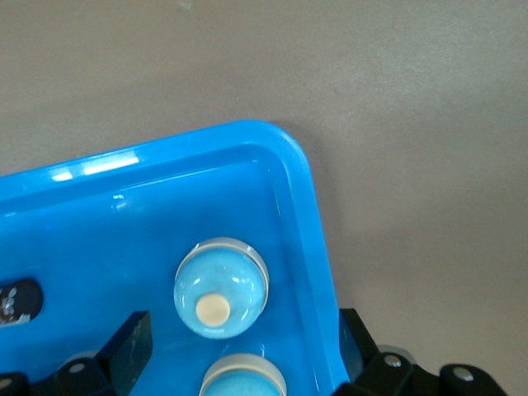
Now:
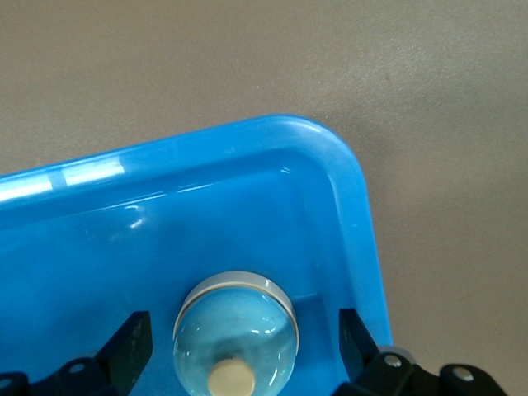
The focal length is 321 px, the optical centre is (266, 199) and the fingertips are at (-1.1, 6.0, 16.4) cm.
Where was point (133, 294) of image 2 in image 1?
[140, 260]
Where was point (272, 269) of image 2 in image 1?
[250, 237]
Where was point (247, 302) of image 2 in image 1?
[228, 257]
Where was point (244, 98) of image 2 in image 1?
[227, 107]
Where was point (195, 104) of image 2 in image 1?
[192, 111]
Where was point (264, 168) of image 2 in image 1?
[242, 160]
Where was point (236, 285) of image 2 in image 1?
[221, 246]
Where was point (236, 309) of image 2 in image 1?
[220, 261]
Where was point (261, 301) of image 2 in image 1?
[239, 258]
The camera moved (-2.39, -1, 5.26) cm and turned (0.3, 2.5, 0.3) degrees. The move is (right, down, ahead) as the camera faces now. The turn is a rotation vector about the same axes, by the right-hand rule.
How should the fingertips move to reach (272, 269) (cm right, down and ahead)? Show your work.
Same point in image 1: (250, 237)
Lens distortion: small
With the camera's turn undone = (250, 237) rotated by (-0.3, -2.5, -0.3) degrees = (236, 239)
Disparity in x = 236 - 272 = -36 px
Pixels from centre = 236 - 266 = -30 px
Depth = (focal length * move right - pixels from centre * move ahead) / disparity = (321 * (-2.39) - (-30) * 5.26) / (-36) = (-767.19 - (-157.8)) / (-36) = -609.39 / (-36) = 16.9 cm
Right of the camera = (x - centre x) * depth / focal length = (272 - 266) * 16.9 / 321 = 0.3 cm
Down from the camera = (y - centre y) * depth / focal length = (269 - 199) * 16.9 / 321 = 3.7 cm
Offset = (right, down, depth) - fingertips = (0.3, 3.7, 16.9) - (-1.1, 6.0, 16.4) = (1.4, -2.3, 0.5) cm
Would the fingertips close on that exact spot? no
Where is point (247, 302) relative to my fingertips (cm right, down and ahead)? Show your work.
Same point in image 1: (228, 257)
Lens distortion: small
With the camera's turn undone = (228, 257) rotated by (-0.3, -2.5, -0.3) degrees = (214, 259)
Disparity in y = 259 - 302 = -43 px
Pixels from centre = 259 - 199 = 60 px
Depth = (focal length * move down - pixels from centre * move ahead) / disparity = (321 * (-1) - 60 * 5.26) / (-43) = (-321 - 315.6) / (-43) = -636.6 / (-43) = 14.8 cm
Right of the camera = (x - centre x) * depth / focal length = (247 - 266) * 14.8 / 321 = -0.9 cm
Down from the camera = (y - centre y) * depth / focal length = (302 - 199) * 14.8 / 321 = 4.7 cm
Offset = (right, down, depth) - fingertips = (-0.9, 4.7, 14.8) - (-1.1, 6.0, 16.4) = (0.2, -1.3, -1.6) cm
Would the fingertips close on that exact spot? maybe
